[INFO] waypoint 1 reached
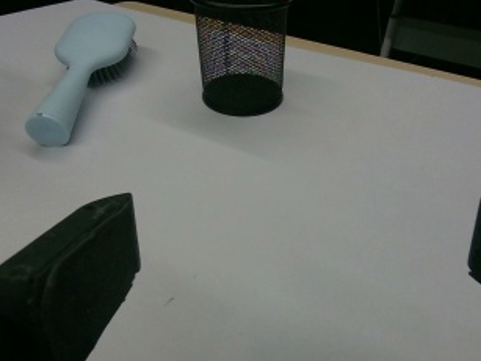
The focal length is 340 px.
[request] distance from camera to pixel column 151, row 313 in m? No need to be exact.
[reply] 0.18
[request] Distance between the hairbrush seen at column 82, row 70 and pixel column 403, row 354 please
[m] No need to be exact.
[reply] 0.35
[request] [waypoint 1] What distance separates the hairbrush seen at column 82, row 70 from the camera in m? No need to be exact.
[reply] 0.34
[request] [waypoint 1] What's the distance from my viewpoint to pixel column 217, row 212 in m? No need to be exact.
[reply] 0.23
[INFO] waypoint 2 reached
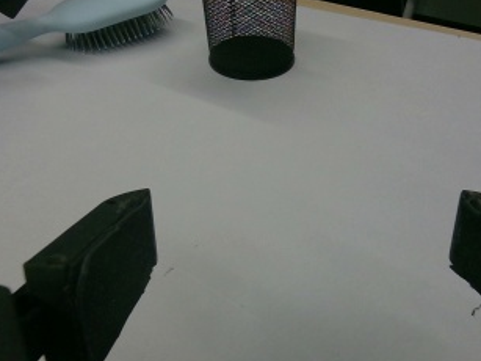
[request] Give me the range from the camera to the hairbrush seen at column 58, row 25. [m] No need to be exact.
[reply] 0.33
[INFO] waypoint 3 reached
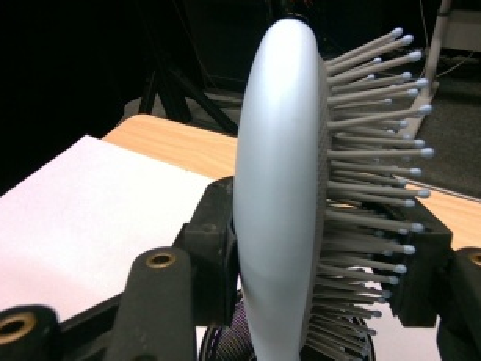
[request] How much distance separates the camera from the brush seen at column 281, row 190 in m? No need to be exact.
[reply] 0.07
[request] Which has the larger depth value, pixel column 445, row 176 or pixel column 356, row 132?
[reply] pixel column 445, row 176
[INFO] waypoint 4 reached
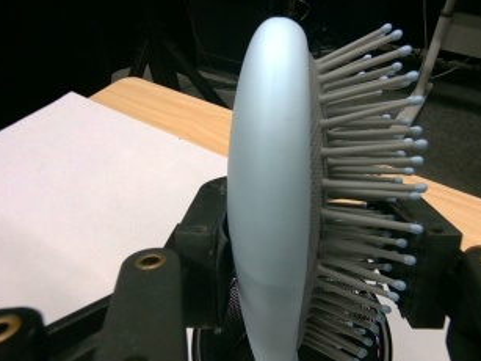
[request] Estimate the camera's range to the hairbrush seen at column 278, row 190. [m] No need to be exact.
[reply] 0.07
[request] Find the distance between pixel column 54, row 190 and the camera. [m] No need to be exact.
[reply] 0.37
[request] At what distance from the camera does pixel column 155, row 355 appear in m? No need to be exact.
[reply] 0.05
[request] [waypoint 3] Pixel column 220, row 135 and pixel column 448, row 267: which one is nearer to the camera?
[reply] pixel column 448, row 267
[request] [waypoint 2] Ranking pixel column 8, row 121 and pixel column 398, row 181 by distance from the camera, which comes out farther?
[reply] pixel column 8, row 121
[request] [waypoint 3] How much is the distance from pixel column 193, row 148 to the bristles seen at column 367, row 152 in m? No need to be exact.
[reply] 0.43
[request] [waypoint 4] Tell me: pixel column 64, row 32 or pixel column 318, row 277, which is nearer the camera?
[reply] pixel column 318, row 277
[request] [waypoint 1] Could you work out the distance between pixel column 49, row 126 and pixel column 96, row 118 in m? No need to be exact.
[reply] 0.05
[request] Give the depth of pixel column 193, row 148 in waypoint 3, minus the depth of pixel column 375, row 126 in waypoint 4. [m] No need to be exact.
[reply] 0.42
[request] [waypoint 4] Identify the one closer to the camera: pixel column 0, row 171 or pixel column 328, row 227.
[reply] pixel column 328, row 227
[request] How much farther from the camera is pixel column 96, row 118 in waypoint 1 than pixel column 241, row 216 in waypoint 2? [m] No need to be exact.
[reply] 0.13
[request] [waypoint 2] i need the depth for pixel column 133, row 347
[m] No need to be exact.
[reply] 0.15
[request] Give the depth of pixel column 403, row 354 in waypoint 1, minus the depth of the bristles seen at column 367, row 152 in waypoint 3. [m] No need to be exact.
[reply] 0.07
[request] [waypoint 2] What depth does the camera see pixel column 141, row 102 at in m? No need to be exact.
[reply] 0.29
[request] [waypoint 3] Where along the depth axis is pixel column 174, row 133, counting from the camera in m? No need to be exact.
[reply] 0.54
